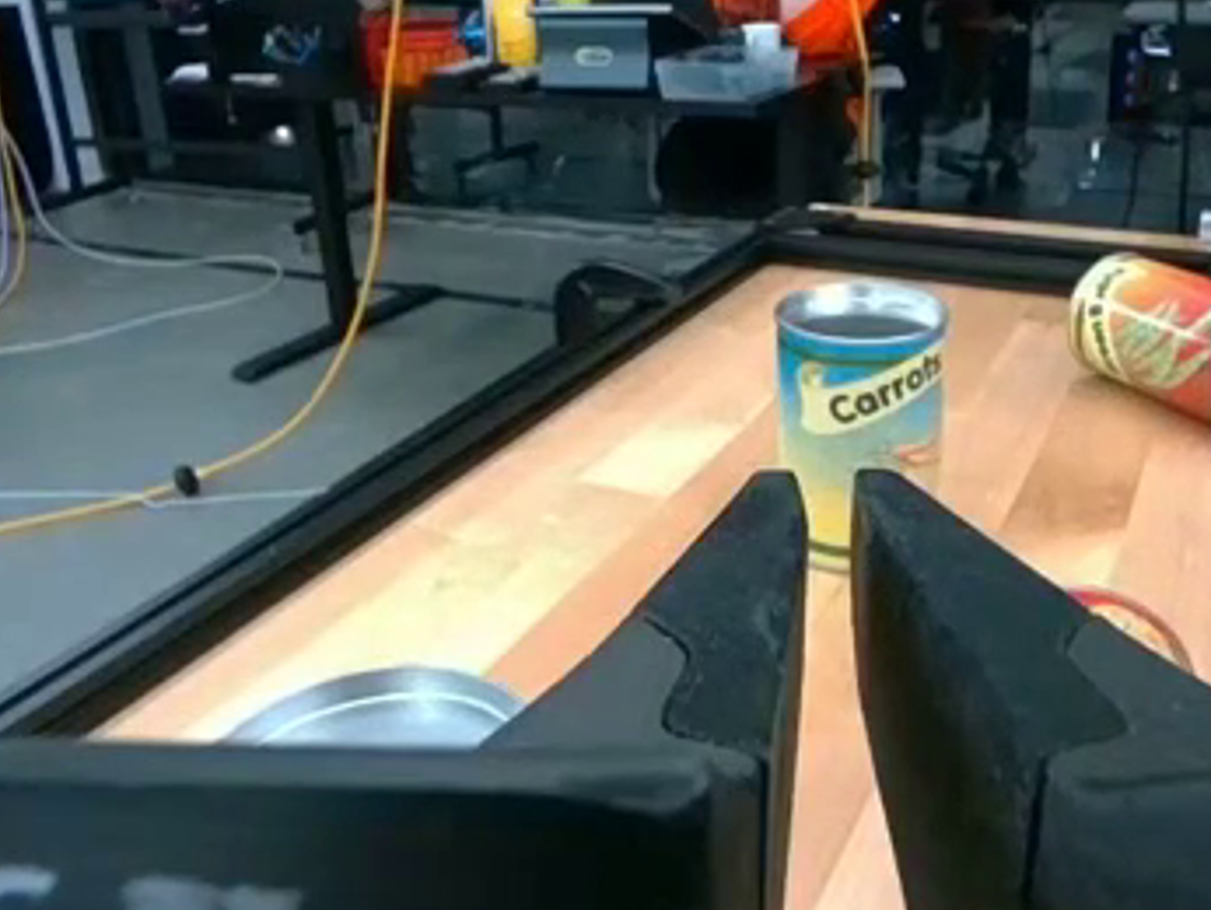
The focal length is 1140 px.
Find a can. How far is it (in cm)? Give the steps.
Pixel: (1174, 334)
Edge pixels: (1170, 401), (1209, 278)
Size in pixels = √((1209 − 1170)² + (401 − 278)²) = 129 px
Real size ≈ 6.5 cm
Distance from the camera = focal length × real size ÷ size in pixels = 1140 × 6.5 ÷ 129 = 57.4 cm
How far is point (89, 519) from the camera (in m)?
2.226
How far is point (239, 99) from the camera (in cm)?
245.9
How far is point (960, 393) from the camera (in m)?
0.608
